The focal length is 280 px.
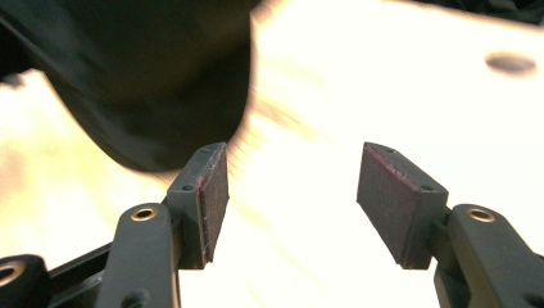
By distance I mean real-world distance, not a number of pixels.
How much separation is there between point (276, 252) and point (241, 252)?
0.086ft

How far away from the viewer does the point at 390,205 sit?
0.086m

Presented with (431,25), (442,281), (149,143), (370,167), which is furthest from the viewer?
(431,25)

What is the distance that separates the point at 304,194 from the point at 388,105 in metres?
0.134

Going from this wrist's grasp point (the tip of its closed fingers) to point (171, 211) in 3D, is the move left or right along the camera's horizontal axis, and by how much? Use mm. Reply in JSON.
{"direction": "left", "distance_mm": 35}

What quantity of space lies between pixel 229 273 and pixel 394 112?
21.4 centimetres

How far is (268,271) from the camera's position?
199 mm

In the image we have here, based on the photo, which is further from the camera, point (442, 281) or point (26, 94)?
point (26, 94)

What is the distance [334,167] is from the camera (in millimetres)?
244

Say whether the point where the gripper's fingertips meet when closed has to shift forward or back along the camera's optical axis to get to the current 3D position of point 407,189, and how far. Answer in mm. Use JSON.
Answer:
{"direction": "back", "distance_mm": 35}

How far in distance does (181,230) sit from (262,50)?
348 millimetres

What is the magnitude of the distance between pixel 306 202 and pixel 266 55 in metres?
0.226

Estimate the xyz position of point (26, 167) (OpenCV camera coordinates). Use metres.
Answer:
(-0.266, 0.015, 0.300)

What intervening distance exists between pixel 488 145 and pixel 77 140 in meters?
0.415

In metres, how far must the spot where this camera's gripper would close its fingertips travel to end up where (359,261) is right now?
0.119

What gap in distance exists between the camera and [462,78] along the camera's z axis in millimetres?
298

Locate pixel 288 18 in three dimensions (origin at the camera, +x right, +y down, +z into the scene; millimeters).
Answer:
(26, -209, 431)

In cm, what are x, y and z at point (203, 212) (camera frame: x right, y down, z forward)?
(-1.9, 1.6, 7.6)

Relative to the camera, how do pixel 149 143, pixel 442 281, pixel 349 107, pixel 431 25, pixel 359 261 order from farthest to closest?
1. pixel 431 25
2. pixel 349 107
3. pixel 149 143
4. pixel 359 261
5. pixel 442 281

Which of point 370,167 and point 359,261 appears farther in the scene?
point 359,261

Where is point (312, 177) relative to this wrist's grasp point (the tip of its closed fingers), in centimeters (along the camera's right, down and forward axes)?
(2.6, 1.4, 12.9)

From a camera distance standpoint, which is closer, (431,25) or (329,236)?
(329,236)

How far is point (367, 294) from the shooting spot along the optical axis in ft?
0.592

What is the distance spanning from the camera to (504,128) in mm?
246

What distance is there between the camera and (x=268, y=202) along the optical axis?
0.764ft

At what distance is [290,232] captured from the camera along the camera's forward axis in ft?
0.701

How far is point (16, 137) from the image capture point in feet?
1.102
